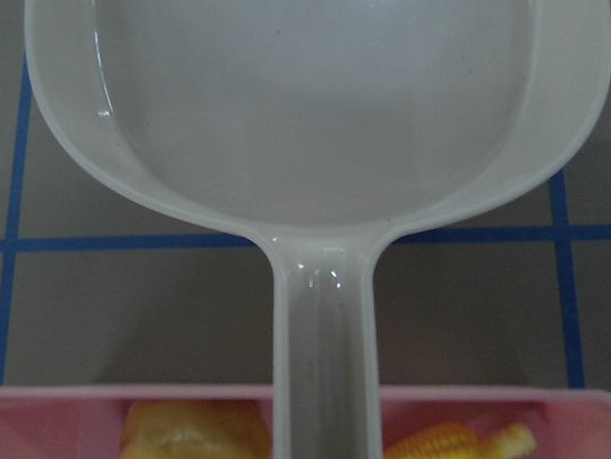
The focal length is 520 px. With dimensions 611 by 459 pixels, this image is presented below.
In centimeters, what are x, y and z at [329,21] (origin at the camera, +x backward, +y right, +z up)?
(-22.2, 1.0, 8.8)

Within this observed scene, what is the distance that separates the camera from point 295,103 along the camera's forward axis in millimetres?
218

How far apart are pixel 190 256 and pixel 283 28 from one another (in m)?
0.197

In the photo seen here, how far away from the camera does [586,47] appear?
0.189m

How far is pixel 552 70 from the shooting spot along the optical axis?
0.663 feet

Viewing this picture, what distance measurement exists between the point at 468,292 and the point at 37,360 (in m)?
0.306

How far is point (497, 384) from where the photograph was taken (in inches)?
13.29

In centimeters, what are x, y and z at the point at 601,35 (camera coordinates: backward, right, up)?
(-18.5, 10.3, 6.8)

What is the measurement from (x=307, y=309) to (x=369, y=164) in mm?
84

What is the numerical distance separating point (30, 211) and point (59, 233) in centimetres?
3.1

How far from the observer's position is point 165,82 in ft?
0.715

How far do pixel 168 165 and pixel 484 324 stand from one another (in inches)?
9.35

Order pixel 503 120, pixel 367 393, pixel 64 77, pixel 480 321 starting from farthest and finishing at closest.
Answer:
pixel 480 321
pixel 503 120
pixel 64 77
pixel 367 393

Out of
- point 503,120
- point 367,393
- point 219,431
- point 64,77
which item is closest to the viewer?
point 367,393

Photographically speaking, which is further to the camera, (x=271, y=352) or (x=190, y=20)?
(x=271, y=352)

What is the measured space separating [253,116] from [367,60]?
53 mm

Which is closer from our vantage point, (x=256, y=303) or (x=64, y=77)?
(x=64, y=77)

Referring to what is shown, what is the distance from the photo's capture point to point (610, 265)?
1.132 ft

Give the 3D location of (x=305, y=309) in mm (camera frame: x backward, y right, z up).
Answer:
(-145, 0, -22)

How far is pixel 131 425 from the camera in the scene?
285mm

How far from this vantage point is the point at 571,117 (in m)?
0.183

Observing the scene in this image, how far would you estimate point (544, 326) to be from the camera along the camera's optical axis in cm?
34.2

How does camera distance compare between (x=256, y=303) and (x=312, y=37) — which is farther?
(x=256, y=303)
